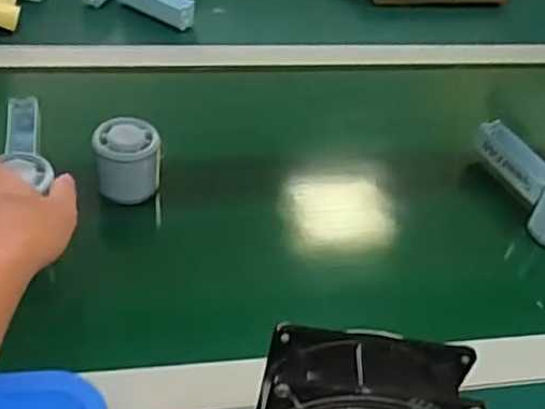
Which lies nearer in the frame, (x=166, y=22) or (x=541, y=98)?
(x=166, y=22)

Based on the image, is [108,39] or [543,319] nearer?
[543,319]

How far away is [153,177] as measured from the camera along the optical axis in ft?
2.039

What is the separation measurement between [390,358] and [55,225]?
0.764 feet

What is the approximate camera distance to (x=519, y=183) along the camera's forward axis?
68.7cm

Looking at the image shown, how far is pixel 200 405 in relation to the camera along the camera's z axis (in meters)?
0.471

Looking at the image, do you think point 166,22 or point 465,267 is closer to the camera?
point 465,267

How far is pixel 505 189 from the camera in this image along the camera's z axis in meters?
0.703

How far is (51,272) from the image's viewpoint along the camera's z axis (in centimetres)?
61.0

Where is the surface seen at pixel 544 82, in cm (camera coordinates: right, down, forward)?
(42.7, -19.1, 111.8)

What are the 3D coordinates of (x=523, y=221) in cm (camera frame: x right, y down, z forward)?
(24.6, 1.7, 68.7)

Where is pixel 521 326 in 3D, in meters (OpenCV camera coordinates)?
(0.245, 0.121, 0.684)

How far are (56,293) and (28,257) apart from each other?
0.205 m

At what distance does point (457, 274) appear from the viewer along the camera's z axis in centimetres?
74.2

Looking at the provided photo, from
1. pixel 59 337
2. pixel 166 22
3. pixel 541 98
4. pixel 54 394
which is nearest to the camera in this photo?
pixel 54 394

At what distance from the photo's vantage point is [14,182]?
1.520 ft

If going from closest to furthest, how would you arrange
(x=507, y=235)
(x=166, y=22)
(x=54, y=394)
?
(x=54, y=394)
(x=507, y=235)
(x=166, y=22)

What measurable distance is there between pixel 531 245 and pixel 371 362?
356mm

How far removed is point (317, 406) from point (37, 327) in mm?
325

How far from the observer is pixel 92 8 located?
33.89 inches

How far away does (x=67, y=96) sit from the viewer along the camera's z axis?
3.202 feet

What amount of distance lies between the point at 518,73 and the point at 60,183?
821 mm

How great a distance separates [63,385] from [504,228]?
466mm
